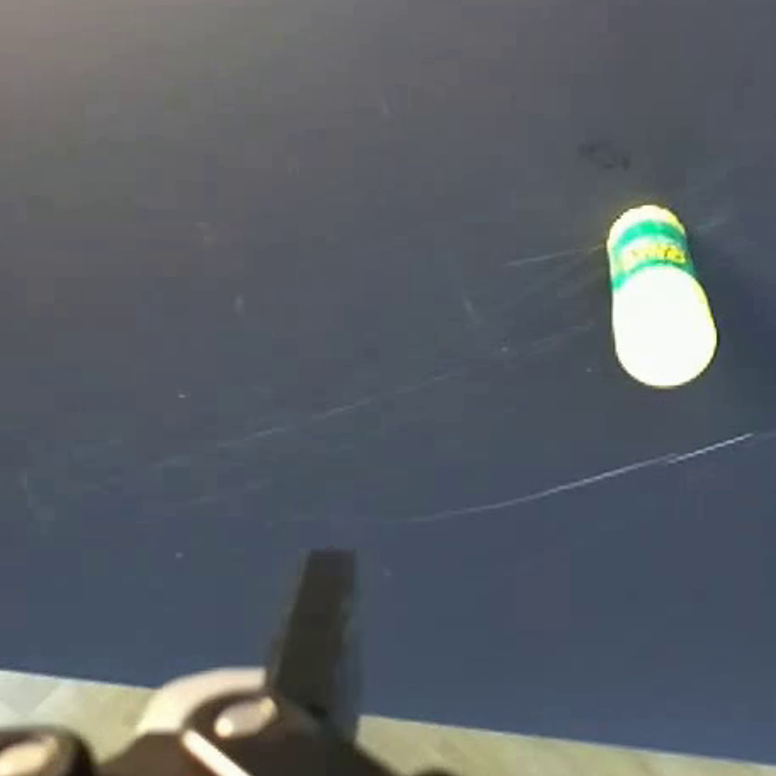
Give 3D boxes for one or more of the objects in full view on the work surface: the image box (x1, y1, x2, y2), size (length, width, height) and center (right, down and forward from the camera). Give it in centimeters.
white glue stick: [606, 205, 717, 389], [3.0, 3.0, 11.7], [9.3, -3.8, 43.2] cm

